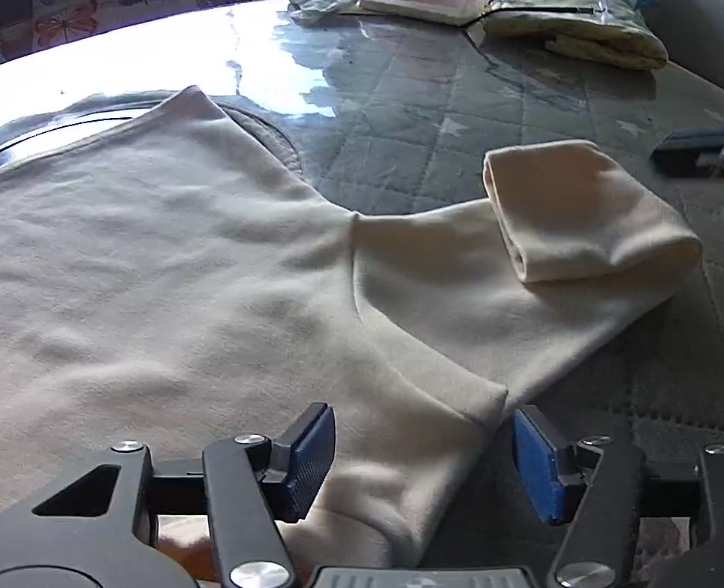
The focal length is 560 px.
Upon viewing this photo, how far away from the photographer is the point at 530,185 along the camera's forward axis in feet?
0.814

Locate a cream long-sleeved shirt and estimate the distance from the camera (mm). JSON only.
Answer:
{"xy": [106, 279], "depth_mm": 235}

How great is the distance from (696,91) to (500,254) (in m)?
0.382

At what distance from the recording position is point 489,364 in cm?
19.8

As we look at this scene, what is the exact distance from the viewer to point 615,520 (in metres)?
0.070

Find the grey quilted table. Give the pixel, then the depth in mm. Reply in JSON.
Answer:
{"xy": [571, 122], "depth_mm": 365}

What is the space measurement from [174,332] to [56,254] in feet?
0.305

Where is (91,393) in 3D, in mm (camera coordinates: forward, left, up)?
(186, 100, -36)

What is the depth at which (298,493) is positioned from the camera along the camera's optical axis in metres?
0.103

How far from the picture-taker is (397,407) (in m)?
0.174

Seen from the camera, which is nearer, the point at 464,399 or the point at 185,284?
the point at 464,399

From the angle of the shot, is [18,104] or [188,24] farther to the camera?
[188,24]

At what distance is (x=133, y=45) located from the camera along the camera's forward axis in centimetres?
47.6

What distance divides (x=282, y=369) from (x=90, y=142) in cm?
23.6

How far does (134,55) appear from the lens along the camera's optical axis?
1.487ft

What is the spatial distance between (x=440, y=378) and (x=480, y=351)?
34mm

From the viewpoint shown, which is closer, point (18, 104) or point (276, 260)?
point (276, 260)

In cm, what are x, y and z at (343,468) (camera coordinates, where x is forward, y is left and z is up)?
(16.4, 0.6, -5.3)

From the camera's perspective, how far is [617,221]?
23.4 centimetres
